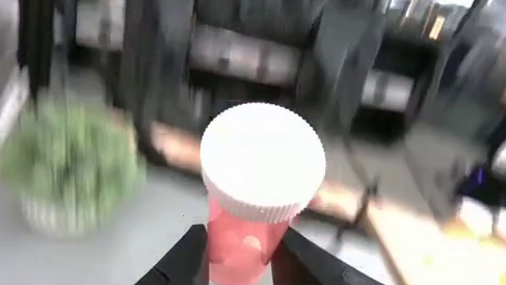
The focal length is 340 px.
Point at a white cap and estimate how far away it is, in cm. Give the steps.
Position in the image: (262, 147)
Endpoints: (202, 162), (325, 162)
Size in the image = 325 - 202 = 123 px
Real size ~ 2.4 cm
Depth = focal length * real size / size in the image = 340 * 2.4 / 123 = 6.6 cm
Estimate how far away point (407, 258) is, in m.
0.321
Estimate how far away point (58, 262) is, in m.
0.372
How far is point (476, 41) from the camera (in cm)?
379.2
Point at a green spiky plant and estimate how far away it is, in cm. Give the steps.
Position in the image: (70, 165)
Endpoints: (20, 119), (112, 208)
Size in the image = sqrt((112 - 20)**2 + (208 - 119)**2) = 128 px
Real size ~ 13.6 cm
Depth = focal length * real size / size in the image = 340 * 13.6 / 128 = 36.1 cm
